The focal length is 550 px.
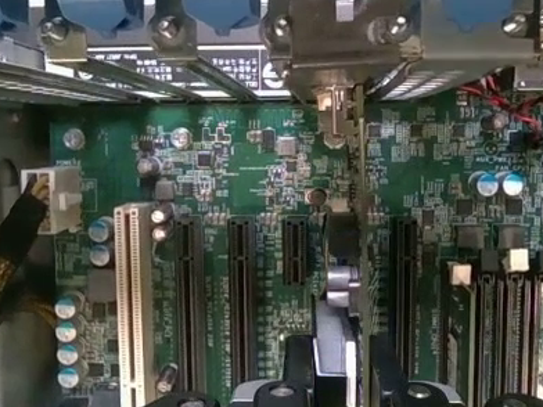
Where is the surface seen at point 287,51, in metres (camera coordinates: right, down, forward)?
(0.003, -0.028, 0.098)

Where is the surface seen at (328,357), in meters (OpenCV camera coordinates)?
(0.014, 0.037, 0.131)

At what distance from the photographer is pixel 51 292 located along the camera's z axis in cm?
22.0

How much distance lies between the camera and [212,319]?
0.705 ft

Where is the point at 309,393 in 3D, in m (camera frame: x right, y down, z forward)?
(0.008, 0.040, 0.115)

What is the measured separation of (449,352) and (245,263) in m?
0.086

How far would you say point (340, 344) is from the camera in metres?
0.136

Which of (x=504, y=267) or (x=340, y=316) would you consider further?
(x=504, y=267)

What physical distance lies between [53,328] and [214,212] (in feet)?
0.271

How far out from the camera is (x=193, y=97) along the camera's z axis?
0.196 meters

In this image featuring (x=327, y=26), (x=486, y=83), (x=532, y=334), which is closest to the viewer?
(x=327, y=26)

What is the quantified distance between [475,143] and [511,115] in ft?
0.053

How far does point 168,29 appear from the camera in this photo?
0.315 ft

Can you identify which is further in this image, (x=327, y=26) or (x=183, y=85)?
(x=183, y=85)

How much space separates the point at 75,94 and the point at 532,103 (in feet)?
0.512

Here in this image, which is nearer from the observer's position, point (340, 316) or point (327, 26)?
point (327, 26)

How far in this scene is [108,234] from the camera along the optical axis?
21.1cm

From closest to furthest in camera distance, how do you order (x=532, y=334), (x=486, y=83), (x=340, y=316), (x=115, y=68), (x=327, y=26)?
(x=327, y=26), (x=115, y=68), (x=340, y=316), (x=486, y=83), (x=532, y=334)

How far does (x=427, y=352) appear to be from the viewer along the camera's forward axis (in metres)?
0.212

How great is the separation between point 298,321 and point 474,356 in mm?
69

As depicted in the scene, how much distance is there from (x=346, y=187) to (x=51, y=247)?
0.117m

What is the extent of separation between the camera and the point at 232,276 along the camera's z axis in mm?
208

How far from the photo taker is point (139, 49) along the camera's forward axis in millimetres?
100
